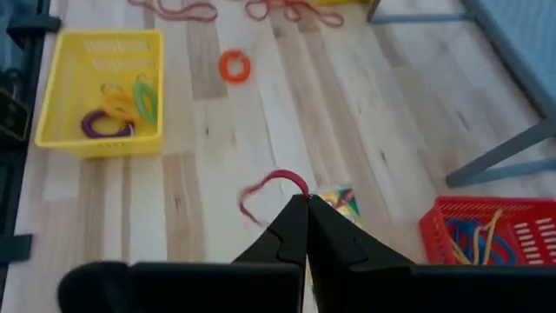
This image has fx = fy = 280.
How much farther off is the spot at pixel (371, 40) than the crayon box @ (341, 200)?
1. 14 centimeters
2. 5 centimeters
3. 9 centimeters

1.

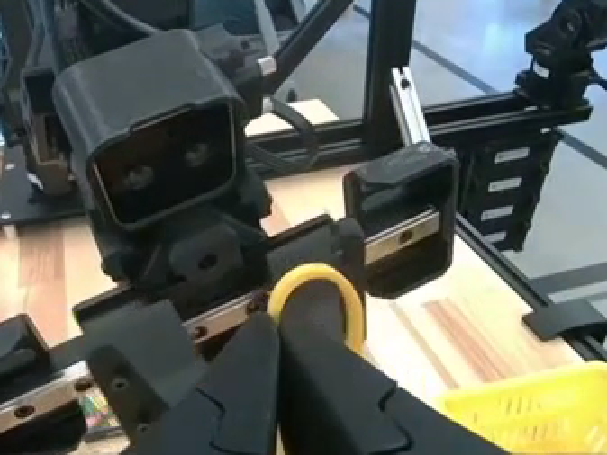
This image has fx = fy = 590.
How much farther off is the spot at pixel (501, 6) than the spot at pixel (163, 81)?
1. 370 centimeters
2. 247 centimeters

1.

